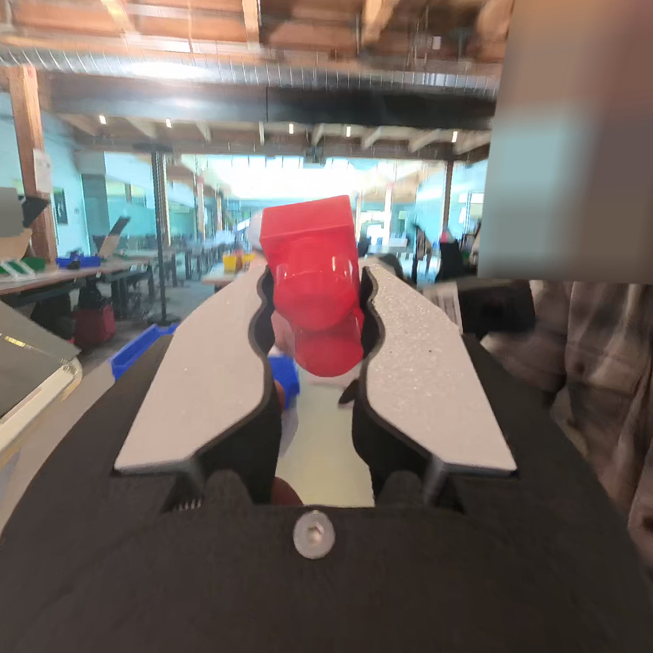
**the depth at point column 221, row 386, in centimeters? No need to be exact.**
Roughly 8 cm

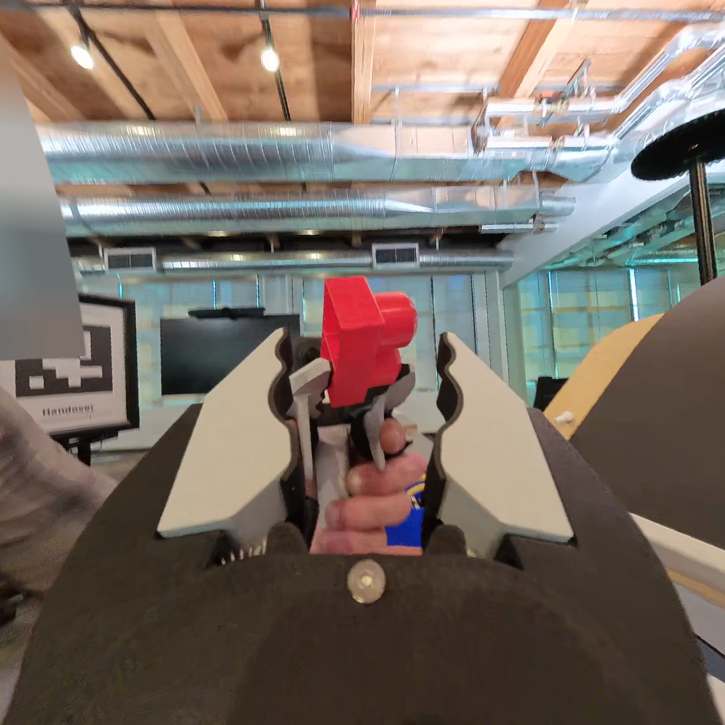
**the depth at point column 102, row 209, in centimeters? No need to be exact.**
Roughly 320 cm

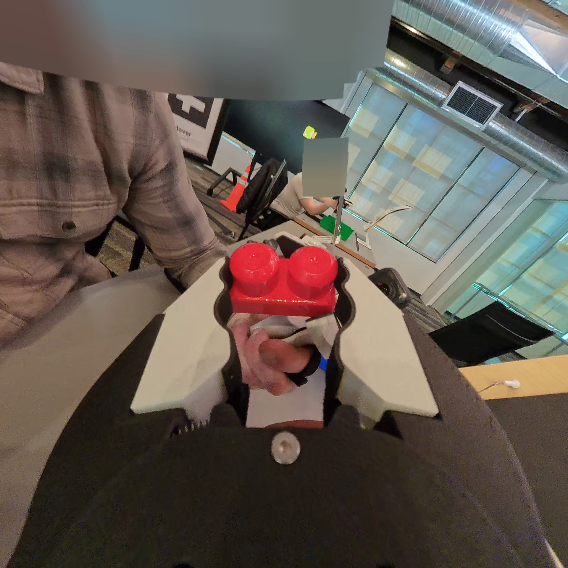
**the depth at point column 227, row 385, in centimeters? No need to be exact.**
Roughly 7 cm

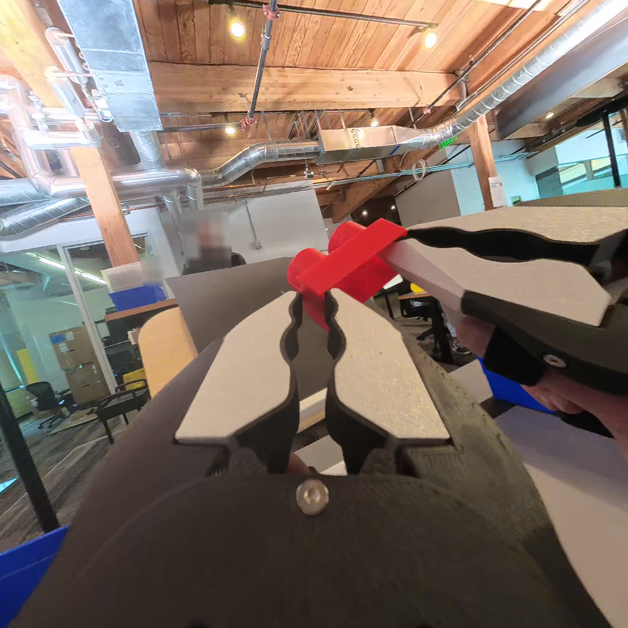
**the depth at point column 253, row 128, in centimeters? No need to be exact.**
Roughly 370 cm

